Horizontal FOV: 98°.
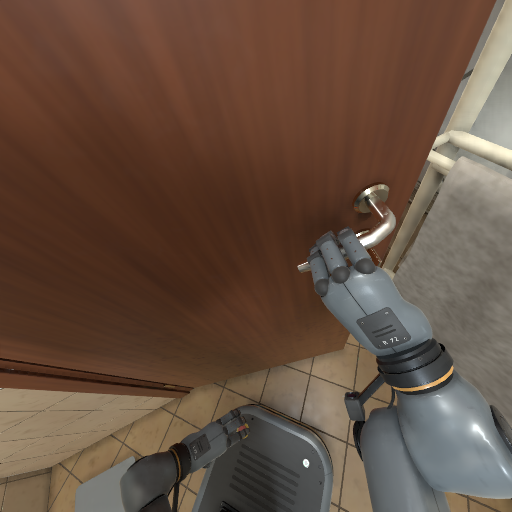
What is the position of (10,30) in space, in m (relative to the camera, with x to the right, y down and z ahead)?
(-0.141, -0.129, 0.128)

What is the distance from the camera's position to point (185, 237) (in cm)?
28.6

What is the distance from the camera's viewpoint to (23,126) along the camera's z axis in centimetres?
16.3

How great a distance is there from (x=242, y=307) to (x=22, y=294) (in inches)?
13.83

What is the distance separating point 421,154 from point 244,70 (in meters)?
0.218

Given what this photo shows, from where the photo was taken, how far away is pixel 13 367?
0.494 meters

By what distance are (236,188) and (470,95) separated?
1.147 feet

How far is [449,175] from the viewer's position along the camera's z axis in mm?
308

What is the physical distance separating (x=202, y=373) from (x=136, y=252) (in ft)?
2.690

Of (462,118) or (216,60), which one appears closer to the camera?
(216,60)

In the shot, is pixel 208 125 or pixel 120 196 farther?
pixel 120 196

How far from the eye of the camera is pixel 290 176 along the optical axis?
243 mm

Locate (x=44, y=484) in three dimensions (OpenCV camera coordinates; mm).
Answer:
(-1018, 1100, 1072)

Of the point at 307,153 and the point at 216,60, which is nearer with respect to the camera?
the point at 216,60

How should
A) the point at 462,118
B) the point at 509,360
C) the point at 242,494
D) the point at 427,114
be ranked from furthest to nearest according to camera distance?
1. the point at 242,494
2. the point at 509,360
3. the point at 462,118
4. the point at 427,114

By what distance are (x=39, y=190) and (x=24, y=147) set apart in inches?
1.63

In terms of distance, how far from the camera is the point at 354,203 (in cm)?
28.9

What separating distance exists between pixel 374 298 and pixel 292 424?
2.771 ft

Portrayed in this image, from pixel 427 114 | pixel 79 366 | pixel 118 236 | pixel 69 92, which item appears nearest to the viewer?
pixel 69 92

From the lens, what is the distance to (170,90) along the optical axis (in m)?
0.163

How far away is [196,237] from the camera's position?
28.9 cm

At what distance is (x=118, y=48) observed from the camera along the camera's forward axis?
0.464ft

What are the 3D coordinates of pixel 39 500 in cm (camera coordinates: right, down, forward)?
(-100.0, 112.9, 102.9)
